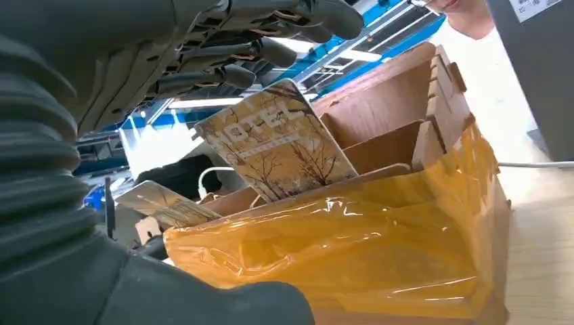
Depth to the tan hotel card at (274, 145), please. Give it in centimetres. about 12.1cm
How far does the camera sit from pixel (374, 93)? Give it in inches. about 9.5in
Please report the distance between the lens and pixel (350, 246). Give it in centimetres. about 12.6cm
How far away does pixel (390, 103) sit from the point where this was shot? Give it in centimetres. about 23.5cm
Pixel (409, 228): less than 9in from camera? yes
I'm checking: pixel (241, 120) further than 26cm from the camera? no
